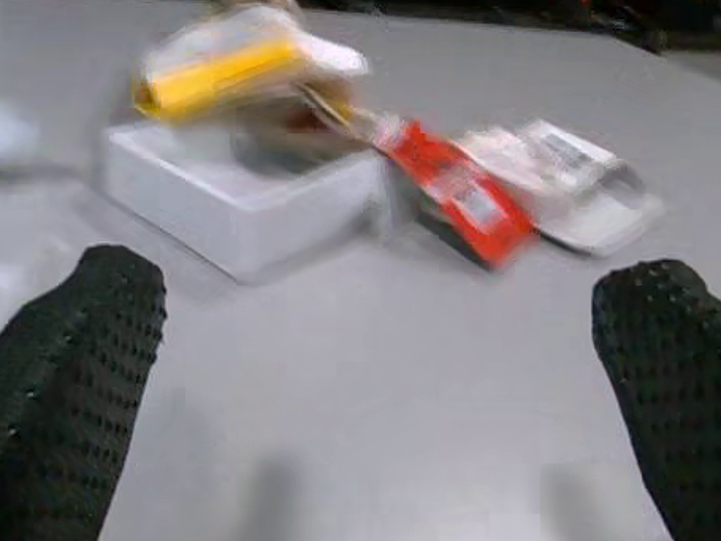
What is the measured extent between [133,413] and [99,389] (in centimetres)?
1.3

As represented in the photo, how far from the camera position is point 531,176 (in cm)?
33.2

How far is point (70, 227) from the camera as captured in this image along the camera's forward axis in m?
0.264

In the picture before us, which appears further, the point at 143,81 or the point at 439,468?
the point at 143,81

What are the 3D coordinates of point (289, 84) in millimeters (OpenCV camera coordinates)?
(-35, -90, 301)

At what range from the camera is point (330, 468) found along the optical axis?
189mm

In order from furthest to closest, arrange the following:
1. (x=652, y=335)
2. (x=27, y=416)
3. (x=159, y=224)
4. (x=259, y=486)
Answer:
(x=159, y=224) > (x=259, y=486) > (x=652, y=335) > (x=27, y=416)

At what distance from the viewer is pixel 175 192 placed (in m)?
0.264

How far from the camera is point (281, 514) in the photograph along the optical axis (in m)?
0.174

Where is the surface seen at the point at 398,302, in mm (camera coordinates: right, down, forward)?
(15, 13, 261)

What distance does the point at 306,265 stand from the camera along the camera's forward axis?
0.271 metres

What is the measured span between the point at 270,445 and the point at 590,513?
96 mm

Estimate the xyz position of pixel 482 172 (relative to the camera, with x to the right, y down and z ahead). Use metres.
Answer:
(0.061, -0.050, 0.318)

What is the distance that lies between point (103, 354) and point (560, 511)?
6.20 inches

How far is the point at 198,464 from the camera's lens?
18.2 cm

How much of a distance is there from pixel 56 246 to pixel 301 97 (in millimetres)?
134

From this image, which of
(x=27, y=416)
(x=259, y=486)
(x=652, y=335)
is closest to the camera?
(x=27, y=416)

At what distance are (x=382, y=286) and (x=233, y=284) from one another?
6.2 centimetres

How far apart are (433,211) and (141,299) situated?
0.759 feet

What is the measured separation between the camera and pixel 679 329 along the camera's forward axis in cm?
8.1

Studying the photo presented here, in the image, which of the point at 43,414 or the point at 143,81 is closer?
the point at 43,414

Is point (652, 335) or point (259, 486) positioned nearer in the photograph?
point (652, 335)

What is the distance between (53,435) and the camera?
64mm
